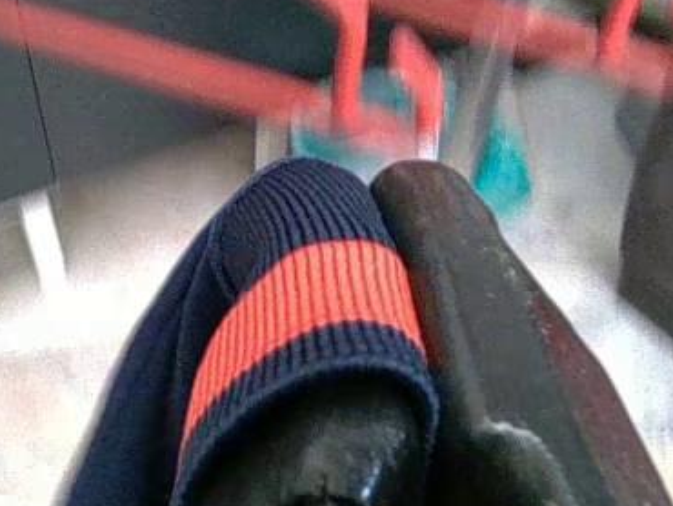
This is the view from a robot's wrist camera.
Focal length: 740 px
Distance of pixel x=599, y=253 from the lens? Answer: 43.8 inches
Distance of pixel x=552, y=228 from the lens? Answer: 44.9 inches
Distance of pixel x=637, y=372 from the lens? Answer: 38.2 inches
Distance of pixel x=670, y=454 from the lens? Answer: 35.4 inches
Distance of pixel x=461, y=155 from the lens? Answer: 18.7 inches
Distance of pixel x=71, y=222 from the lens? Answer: 41.5 inches
